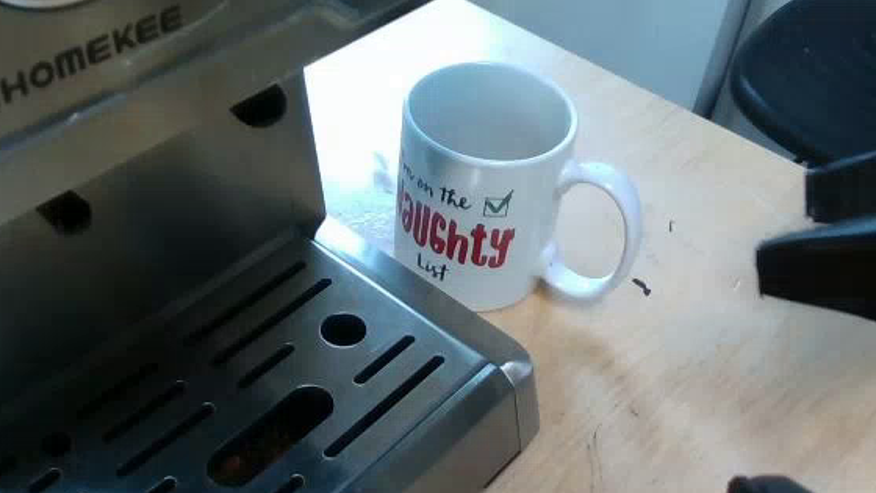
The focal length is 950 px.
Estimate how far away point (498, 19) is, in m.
0.670
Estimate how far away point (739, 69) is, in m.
1.011
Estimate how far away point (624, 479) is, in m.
0.415
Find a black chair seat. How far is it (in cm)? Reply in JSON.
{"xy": [829, 36], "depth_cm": 104.7}
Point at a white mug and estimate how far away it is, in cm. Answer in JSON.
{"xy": [485, 183], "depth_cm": 41.1}
